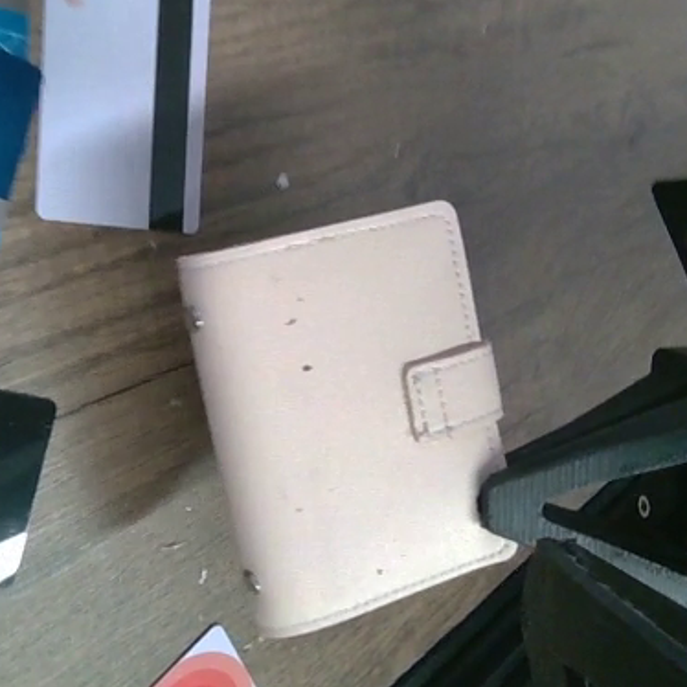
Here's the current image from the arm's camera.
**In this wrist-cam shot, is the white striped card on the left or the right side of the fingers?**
left

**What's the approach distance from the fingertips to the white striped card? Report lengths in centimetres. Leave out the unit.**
14.9

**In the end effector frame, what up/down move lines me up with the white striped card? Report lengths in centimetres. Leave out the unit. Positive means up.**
+5.3

